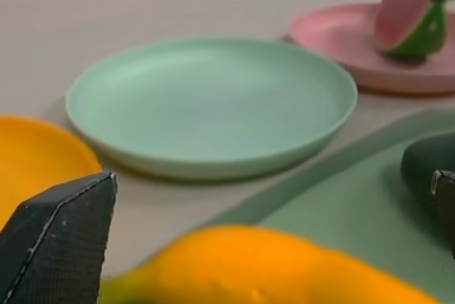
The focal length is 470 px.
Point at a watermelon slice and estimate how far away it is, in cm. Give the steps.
Location: (411, 21)
Opposite edges: (377, 12), (444, 34)
Size in pixels = √((444 - 377)² + (34 - 12)²) = 71 px
Actual size ≈ 5.7 cm
Depth = focal length · actual size / size in pixels = 470 · 5.7 / 71 = 37.7 cm
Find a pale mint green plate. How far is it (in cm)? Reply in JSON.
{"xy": [287, 91], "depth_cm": 33.9}
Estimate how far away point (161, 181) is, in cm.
25.5
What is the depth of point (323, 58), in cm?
34.5
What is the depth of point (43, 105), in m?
0.335
